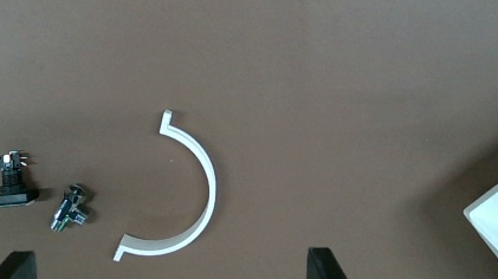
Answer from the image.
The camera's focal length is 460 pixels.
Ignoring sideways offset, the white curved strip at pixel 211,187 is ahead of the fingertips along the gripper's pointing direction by 15.0 in.
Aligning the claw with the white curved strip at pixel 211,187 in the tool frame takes 0.7 in right and 3.7 in down.
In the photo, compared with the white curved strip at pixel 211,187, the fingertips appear lower.
